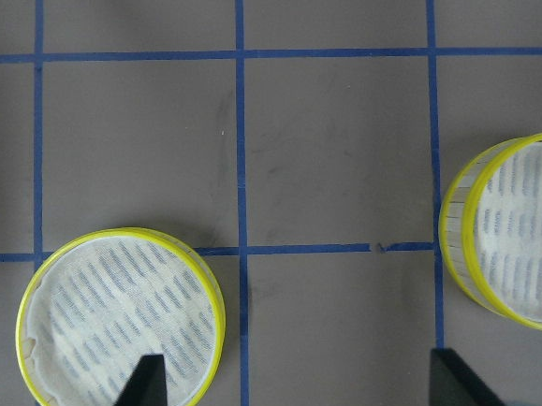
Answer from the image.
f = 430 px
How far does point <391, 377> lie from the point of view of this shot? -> About 53.0cm.
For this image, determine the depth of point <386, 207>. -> About 53.4cm.
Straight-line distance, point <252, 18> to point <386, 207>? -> About 28.5cm.
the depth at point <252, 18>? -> About 52.9cm.
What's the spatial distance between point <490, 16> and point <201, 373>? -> About 55.5cm.
